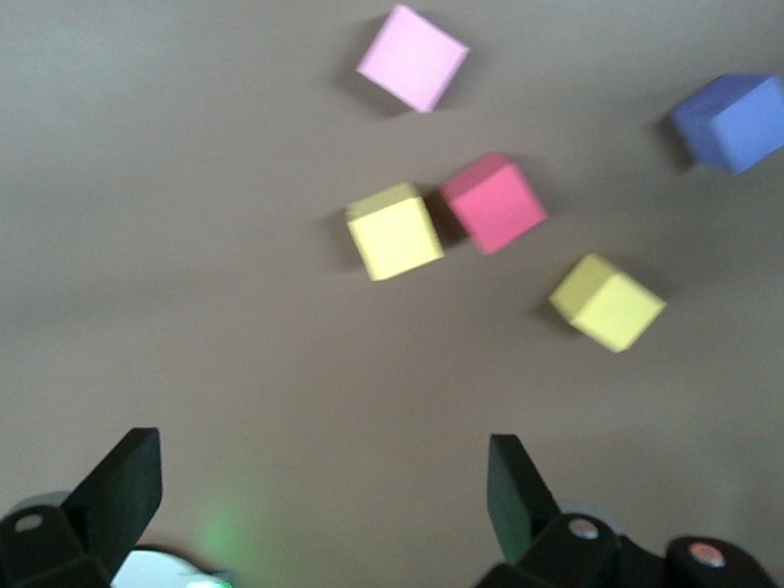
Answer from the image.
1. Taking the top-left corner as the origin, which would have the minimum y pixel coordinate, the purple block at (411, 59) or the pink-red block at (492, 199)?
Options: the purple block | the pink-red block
the purple block
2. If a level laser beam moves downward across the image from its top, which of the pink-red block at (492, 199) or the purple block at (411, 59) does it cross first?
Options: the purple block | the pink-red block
the purple block
